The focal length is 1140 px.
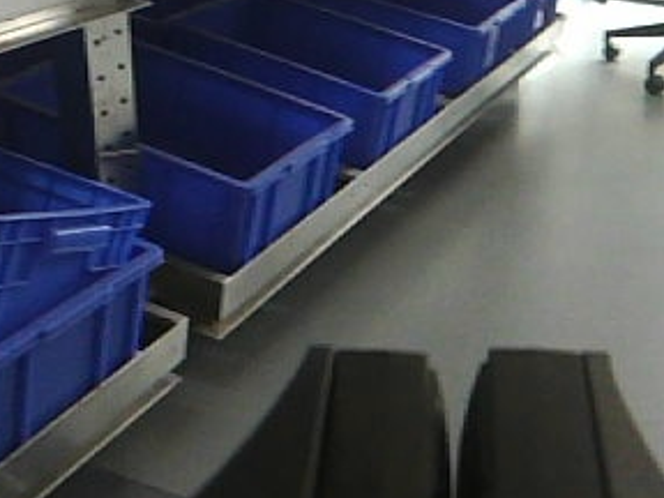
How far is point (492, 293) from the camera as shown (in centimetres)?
218.0

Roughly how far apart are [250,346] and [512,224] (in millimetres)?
743

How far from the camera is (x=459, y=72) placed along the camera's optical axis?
253.6 cm

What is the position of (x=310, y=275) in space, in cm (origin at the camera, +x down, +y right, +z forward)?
(5.2, -4.2, 227.3)

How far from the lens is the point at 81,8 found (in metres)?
1.35

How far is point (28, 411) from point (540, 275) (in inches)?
46.76

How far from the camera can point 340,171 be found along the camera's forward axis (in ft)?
6.87

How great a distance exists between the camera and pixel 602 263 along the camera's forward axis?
2.29 meters

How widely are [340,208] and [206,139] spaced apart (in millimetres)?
270

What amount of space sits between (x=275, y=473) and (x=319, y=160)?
179.8cm

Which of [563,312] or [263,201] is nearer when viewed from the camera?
[263,201]

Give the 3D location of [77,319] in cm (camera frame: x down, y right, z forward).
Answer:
(7.9, -28.9, 133.5)

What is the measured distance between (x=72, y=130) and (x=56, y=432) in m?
0.43

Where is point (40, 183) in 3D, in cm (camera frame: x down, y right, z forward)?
(-8.7, -37.7, 151.1)

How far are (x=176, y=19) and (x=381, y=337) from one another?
77.1 cm

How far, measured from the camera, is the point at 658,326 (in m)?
2.05

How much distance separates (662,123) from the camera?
10.195ft

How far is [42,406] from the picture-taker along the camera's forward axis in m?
1.37

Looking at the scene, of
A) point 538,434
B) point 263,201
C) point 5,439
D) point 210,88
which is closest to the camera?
point 538,434

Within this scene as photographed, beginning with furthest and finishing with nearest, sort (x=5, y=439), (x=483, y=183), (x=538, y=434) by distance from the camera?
(x=483, y=183), (x=5, y=439), (x=538, y=434)

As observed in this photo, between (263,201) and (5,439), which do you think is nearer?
(5,439)

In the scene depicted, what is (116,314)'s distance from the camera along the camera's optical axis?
145.2cm

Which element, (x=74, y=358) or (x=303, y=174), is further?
(x=303, y=174)
